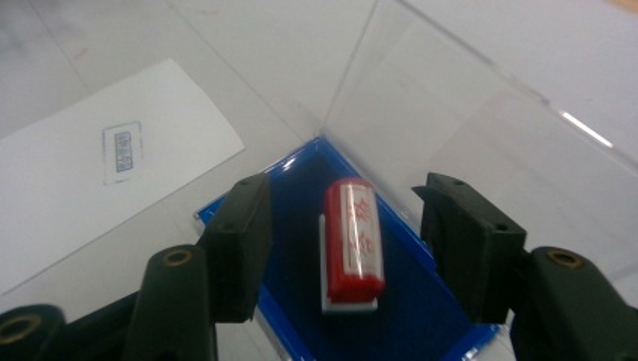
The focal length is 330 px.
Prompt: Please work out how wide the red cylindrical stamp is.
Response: 22 millimeters.

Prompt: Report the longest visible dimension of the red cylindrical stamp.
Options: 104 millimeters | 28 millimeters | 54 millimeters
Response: 54 millimeters

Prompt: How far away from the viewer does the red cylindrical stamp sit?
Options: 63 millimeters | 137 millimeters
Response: 137 millimeters

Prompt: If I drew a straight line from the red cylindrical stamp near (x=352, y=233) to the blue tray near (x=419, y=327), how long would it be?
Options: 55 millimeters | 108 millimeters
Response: 55 millimeters

